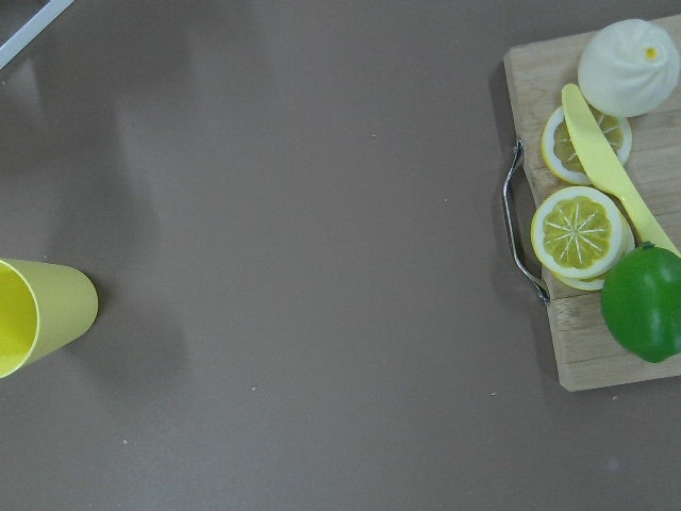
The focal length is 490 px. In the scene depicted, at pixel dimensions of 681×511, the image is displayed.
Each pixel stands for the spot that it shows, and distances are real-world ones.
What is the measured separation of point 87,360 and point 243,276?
5.35 inches

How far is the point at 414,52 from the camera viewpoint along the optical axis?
353 mm

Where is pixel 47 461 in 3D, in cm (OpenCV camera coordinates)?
(-22.5, 15.6, 37.7)

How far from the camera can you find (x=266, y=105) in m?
0.36

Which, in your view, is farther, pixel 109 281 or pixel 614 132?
pixel 109 281

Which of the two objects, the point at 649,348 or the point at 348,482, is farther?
the point at 348,482

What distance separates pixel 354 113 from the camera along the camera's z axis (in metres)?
0.36

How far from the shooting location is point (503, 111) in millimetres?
349

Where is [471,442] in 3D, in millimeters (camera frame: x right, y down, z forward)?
(94, 132, 355)

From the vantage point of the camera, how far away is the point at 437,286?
35.5cm

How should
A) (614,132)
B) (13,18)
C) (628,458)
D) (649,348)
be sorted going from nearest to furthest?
1. (649,348)
2. (614,132)
3. (628,458)
4. (13,18)

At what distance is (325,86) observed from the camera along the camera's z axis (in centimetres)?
35.7

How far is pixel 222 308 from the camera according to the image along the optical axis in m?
0.37

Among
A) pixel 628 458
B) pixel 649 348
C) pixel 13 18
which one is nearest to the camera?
pixel 649 348

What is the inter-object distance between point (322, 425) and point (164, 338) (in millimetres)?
134

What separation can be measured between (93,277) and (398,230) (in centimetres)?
23.1

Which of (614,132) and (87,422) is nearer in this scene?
(614,132)

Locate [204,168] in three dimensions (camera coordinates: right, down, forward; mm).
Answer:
(-100, -66, 365)

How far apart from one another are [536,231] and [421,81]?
133 mm

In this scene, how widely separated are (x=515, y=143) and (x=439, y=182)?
59 millimetres

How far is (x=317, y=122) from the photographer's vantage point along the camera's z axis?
1.176 ft

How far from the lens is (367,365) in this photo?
359mm

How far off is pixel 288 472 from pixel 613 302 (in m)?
0.25
